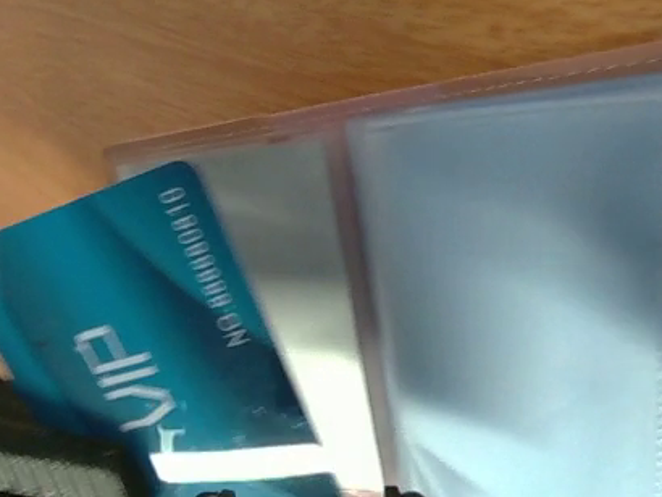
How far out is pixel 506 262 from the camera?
11.6 cm

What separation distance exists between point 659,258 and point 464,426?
0.053m

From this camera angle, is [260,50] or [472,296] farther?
[260,50]

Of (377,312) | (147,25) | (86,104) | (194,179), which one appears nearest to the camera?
(194,179)

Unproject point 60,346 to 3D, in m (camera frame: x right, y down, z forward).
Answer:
(-0.049, 0.018, 0.112)

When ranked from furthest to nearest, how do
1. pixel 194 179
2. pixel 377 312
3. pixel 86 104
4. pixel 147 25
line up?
pixel 86 104 > pixel 147 25 > pixel 377 312 > pixel 194 179

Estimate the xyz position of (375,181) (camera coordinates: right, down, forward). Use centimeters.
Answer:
(0.9, -1.3, 13.1)

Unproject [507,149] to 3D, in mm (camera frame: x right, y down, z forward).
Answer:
(30, -17, 111)

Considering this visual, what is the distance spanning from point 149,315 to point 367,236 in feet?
0.171

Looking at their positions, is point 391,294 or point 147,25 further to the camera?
point 147,25

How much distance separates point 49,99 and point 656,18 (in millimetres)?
210

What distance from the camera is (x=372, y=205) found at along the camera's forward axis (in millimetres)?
134

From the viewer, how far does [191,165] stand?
0.317 ft

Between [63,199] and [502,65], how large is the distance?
19.6 cm

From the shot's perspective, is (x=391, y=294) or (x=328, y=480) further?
(x=391, y=294)

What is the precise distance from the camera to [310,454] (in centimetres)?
11.0

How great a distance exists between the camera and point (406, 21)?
129mm

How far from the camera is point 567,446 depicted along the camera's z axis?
116 mm

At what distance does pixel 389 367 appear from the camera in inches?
5.60

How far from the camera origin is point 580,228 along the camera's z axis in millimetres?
106

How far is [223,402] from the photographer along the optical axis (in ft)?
0.357

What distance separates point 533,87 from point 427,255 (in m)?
0.036

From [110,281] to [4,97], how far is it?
204mm
